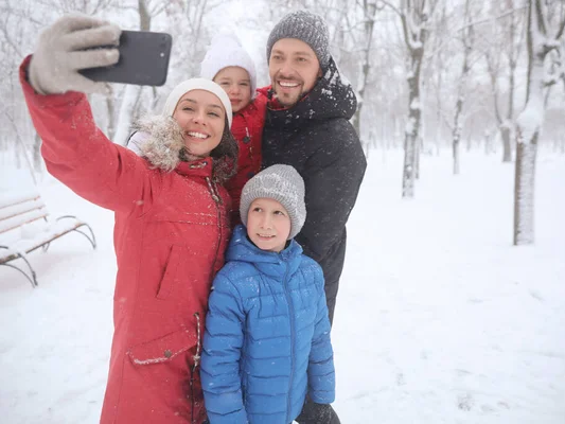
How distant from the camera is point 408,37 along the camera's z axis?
9837 millimetres

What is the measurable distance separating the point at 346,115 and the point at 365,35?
40.3 ft

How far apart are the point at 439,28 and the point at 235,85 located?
15.1 m

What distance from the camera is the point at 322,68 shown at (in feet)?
6.55

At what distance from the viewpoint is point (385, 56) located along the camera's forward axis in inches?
830

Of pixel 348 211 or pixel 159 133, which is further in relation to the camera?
pixel 348 211

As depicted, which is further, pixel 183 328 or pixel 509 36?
pixel 509 36

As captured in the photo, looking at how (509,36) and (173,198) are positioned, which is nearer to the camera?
(173,198)

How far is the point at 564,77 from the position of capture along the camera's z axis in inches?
562

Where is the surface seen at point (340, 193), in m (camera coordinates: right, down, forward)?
(0.31, -0.10, 1.77)

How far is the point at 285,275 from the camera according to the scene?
163 centimetres

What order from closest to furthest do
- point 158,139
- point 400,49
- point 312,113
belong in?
point 158,139 < point 312,113 < point 400,49

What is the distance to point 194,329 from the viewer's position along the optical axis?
1.47 m

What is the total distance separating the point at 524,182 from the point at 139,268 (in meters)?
6.55

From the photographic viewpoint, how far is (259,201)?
168 centimetres

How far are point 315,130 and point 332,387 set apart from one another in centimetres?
141

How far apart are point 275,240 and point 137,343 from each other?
725mm

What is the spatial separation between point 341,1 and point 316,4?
0.92m

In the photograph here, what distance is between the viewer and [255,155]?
2.08 m

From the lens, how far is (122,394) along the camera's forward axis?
4.50ft

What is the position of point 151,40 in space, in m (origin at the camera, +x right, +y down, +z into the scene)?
(-0.35, -0.46, 0.92)

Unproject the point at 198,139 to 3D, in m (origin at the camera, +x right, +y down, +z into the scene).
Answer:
(-0.38, -0.33, 1.56)

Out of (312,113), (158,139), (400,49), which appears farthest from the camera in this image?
(400,49)
